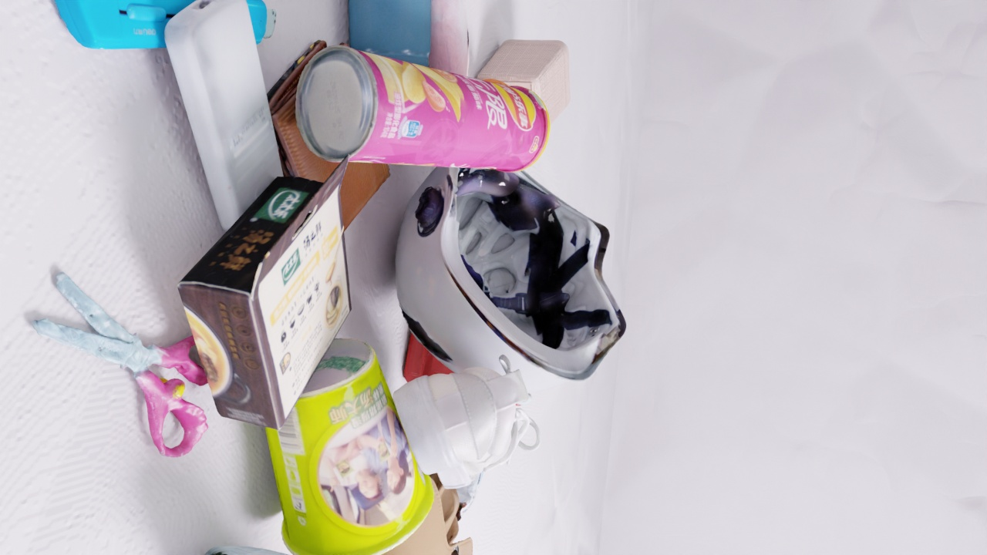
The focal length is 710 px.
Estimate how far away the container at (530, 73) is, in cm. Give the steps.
Edge pixels: (490, 56), (569, 103)
Real size ≈ 11.1 cm
Size in the image = √((569 − 490)² + (103 − 56)²) = 92 px
Distance = focal length × real size / size in the image = 710 × 11.1 / 92 = 85.7 cm
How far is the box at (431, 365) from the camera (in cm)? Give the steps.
Edge pixels: (406, 343), (508, 372)
Real size ≈ 11.8 cm
Size in the image = √((508 − 406)² + (372 − 343)²) = 106 px
Distance = focal length × real size / size in the image = 710 × 11.8 / 106 = 79.0 cm
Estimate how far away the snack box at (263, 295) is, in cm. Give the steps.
Edge pixels: (271, 182), (278, 429)
Real size ≈ 14.5 cm
Size in the image = √((278 − 271)² + (429 − 182)²) = 247 px
Distance = focal length × real size / size in the image = 710 × 14.5 / 247 = 41.7 cm
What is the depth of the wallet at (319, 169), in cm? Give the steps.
Edge pixels: (286, 70), (359, 214)
Real size ≈ 11.5 cm
Size in the image = √((359 − 286)² + (214 − 70)²) = 161 px
Distance = focal length × real size / size in the image = 710 × 11.5 / 161 = 50.7 cm
